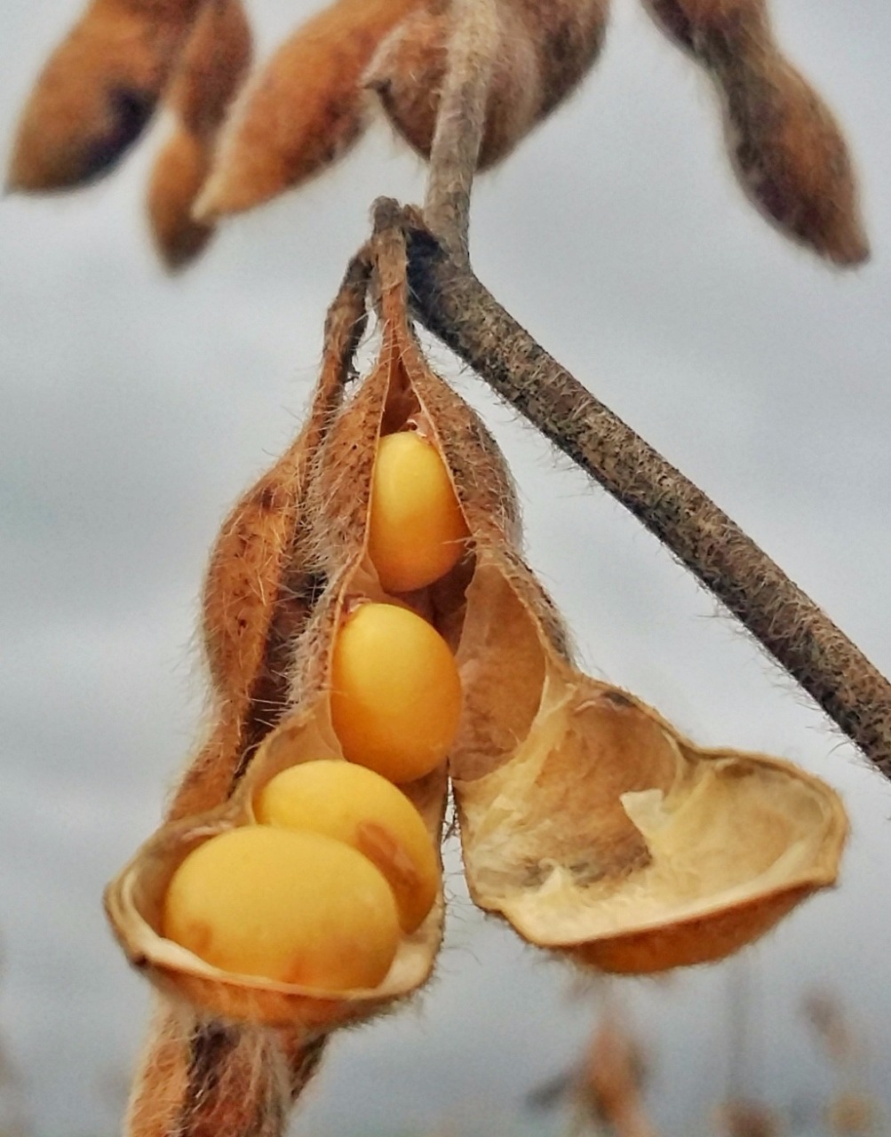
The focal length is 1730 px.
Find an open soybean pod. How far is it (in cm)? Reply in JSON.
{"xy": [294, 738], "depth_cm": 6.6}
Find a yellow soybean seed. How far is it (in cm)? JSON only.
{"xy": [284, 910], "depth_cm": 5.5}
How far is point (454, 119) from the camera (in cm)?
8.5
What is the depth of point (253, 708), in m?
0.071
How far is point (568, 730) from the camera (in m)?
0.072
